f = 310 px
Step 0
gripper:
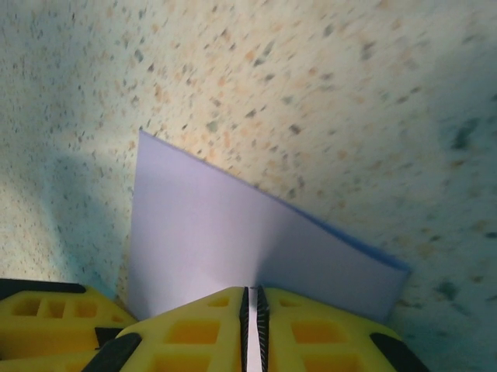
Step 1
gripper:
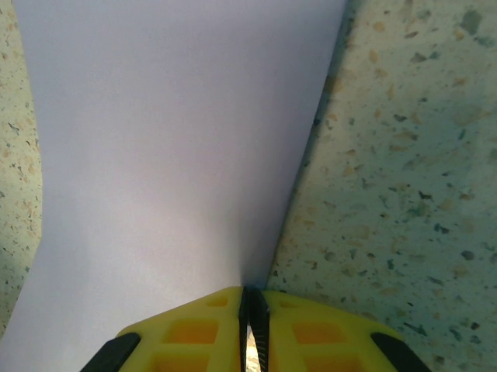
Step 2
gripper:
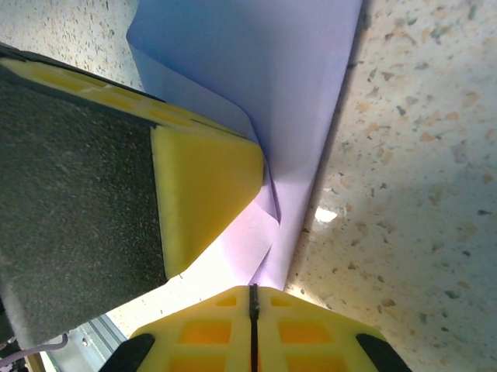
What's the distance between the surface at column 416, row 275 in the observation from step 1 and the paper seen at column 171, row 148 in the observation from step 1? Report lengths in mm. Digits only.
75
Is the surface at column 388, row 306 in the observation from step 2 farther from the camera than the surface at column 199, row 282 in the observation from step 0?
no
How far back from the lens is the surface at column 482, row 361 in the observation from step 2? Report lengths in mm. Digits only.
67
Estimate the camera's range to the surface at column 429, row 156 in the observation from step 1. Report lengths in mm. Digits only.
65
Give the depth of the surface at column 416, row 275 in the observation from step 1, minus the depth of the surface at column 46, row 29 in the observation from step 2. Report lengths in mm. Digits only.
-132
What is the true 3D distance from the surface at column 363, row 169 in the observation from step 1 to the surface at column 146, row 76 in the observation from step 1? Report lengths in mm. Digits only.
67
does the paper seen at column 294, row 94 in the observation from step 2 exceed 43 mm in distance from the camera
yes
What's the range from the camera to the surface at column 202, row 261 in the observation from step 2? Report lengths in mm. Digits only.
139
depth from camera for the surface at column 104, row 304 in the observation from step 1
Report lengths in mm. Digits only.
122
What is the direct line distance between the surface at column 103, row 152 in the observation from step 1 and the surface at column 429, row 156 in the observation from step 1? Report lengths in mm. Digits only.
98
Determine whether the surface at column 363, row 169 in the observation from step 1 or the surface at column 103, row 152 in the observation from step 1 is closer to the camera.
surface at column 363, row 169 in the observation from step 1
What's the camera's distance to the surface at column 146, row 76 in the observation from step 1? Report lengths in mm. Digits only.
91
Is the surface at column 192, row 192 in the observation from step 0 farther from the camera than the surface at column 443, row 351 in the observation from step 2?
yes
